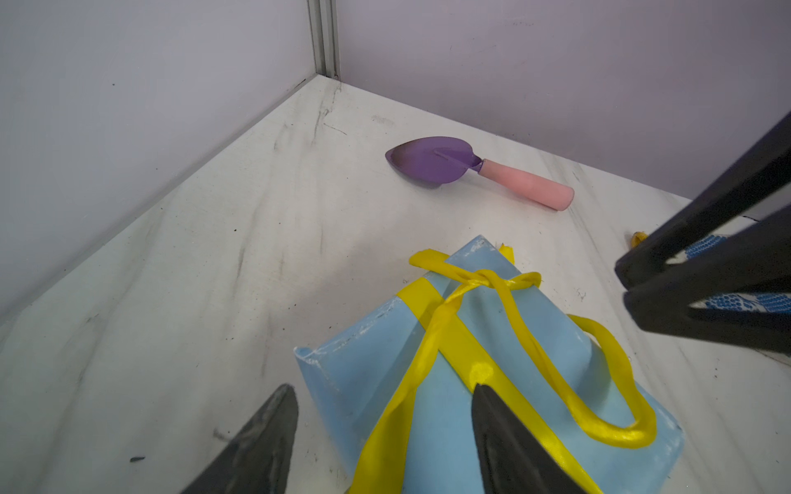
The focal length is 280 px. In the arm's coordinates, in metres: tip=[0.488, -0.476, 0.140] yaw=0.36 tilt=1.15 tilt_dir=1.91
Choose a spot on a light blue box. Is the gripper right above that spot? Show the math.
Light blue box: at (352, 371)
Where the gripper would land: (386, 416)
Offset right in the image ≈ -0.016 m
Offset up in the image ≈ 0.018 m
Image right, in the arm's axes = (cos(yaw), sin(yaw)) = (cos(0.36), sin(0.36)) = (0.936, 0.352)
Image up, in the arm's axes = (-sin(yaw), cos(yaw)) = (-0.352, 0.936)
Move = offset right * image right + offset up * image up = -0.016 * (0.936, 0.352) + 0.018 * (-0.352, 0.936) = (-0.021, 0.011) m
Goal = tip + move = (0.488, -0.476) + (-0.021, 0.011) = (0.467, -0.465) m
Distance to move = sqrt((-0.021)^2 + 0.011^2) = 0.024 m
Lined up (within 0.02 m)? 0.024 >= 0.02, so no
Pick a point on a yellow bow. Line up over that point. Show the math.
Yellow bow: at (449, 338)
Where the gripper would land: (386, 416)
Offset right in the image ≈ 0.032 m
Offset up in the image ≈ 0.033 m
Image right, in the arm's axes = (cos(yaw), sin(yaw)) = (cos(0.36), sin(0.36)) = (0.936, 0.352)
Image up, in the arm's axes = (-sin(yaw), cos(yaw)) = (-0.352, 0.936)
Move = offset right * image right + offset up * image up = 0.032 * (0.936, 0.352) + 0.033 * (-0.352, 0.936) = (0.018, 0.042) m
Goal = tip + move = (0.488, -0.476) + (0.018, 0.042) = (0.506, -0.434) m
Distance to move = sqrt(0.018^2 + 0.042^2) = 0.046 m
Lined up already (within 0.02 m)? 0.046 >= 0.02, so no
